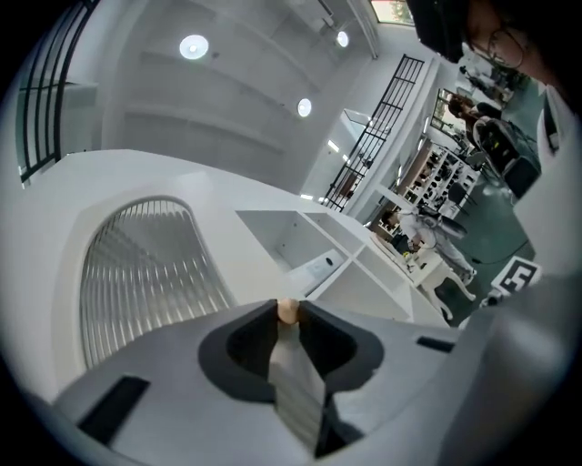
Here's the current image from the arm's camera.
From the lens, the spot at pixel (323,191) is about 19.2 feet away.
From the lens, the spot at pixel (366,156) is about 14.0 feet away.
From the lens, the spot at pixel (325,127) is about 14.8 feet away.
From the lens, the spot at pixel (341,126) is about 14.3 feet away.
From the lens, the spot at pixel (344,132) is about 14.7 feet away.
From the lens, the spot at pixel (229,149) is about 11.8 feet away.
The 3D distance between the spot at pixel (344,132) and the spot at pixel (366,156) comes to 4.4 feet.
